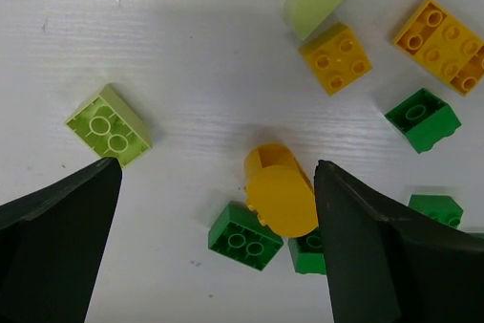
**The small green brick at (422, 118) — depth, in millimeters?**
Estimated at 237 mm.

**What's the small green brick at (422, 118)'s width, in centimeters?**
3.1 cm, roughly.

